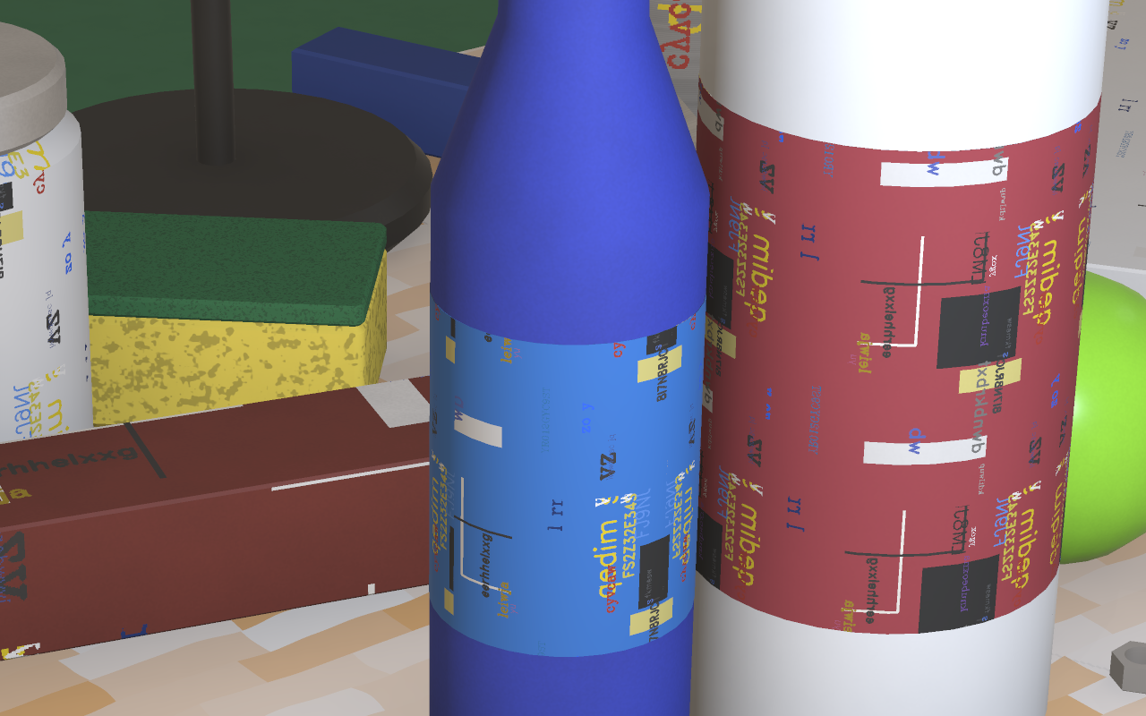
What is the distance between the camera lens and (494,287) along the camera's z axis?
0.735m

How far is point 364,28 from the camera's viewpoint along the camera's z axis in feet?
11.813

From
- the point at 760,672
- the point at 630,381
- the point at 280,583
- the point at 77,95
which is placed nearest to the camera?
the point at 630,381

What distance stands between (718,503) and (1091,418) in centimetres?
11.4

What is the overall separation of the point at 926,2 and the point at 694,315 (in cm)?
8.6

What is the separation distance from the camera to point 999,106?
2.396 feet

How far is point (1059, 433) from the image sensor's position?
0.783 metres

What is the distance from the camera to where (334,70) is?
1150 millimetres

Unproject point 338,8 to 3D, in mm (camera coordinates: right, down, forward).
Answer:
(-244, -364, 3654)

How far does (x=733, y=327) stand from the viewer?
0.768 m

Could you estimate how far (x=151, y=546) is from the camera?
2.766 ft

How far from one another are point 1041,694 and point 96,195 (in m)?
0.374

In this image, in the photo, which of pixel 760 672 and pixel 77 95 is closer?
pixel 760 672

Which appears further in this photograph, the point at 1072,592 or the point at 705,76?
the point at 1072,592

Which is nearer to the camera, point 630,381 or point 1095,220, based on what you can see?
point 630,381

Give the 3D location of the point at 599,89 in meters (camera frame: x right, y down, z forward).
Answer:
(0.005, -0.055, 0.724)

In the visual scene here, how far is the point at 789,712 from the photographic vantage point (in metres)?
0.794

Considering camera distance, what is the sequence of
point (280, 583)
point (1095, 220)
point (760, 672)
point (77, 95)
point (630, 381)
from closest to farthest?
point (630, 381) → point (760, 672) → point (280, 583) → point (1095, 220) → point (77, 95)

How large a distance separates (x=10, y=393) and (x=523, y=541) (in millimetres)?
178

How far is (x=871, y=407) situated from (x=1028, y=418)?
0.124 ft

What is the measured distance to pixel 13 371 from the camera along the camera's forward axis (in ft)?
2.864

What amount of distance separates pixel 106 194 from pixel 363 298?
0.494 ft

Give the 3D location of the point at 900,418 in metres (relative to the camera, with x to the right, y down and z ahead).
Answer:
(0.071, 0.013, 0.757)
